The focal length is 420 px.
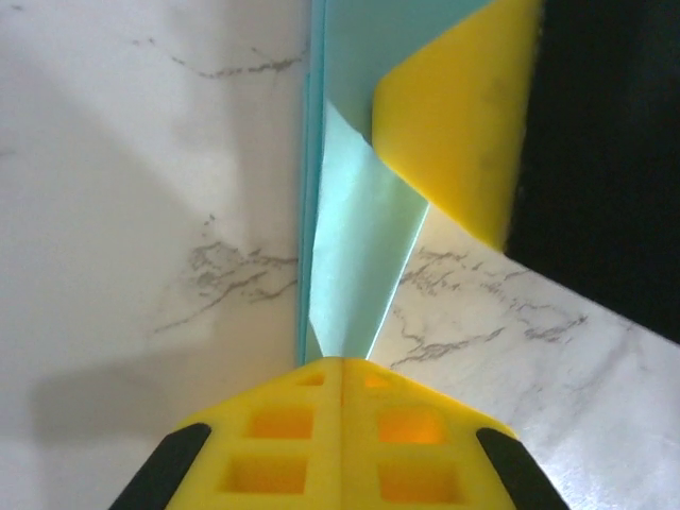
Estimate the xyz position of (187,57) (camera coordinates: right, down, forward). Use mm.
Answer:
(-26, -33, 70)

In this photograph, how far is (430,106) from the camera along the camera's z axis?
0.065 meters

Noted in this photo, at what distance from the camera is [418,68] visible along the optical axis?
67 millimetres

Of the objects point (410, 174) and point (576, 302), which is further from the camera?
point (576, 302)

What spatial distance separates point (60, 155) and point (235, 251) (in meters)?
0.032

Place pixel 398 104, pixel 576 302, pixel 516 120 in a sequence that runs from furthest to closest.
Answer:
1. pixel 576 302
2. pixel 398 104
3. pixel 516 120

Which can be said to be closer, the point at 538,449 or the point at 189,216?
the point at 189,216

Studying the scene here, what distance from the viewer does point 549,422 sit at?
0.136 meters

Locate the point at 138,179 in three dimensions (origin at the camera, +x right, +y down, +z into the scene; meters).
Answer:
(-0.034, -0.012, 0.069)

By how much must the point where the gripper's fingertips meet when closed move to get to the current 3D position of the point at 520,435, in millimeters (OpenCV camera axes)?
(56, 27, 34)

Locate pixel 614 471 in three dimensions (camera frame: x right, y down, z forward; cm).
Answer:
(10.8, 8.5, 16.1)

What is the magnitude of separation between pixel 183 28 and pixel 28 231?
41 mm

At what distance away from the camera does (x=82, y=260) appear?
6.8 cm

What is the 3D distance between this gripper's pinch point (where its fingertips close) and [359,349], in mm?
9

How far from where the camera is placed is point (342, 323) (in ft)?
0.298

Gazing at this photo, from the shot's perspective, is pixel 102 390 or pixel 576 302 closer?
pixel 102 390

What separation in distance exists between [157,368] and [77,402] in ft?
0.045

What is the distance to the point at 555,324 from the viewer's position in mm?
128

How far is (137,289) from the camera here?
0.237ft

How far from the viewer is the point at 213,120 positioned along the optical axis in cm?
7.3

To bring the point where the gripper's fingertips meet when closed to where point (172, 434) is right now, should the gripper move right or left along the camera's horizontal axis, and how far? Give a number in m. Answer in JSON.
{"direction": "left", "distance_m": 0.026}

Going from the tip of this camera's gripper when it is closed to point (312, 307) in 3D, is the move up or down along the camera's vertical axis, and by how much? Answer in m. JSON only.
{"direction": "up", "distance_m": 0.018}

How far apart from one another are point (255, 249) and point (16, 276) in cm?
3.8

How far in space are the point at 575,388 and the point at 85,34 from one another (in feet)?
0.529

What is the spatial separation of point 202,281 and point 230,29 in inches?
1.77

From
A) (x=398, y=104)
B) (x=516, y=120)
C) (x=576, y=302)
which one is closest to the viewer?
(x=516, y=120)

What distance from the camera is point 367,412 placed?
0.068 metres
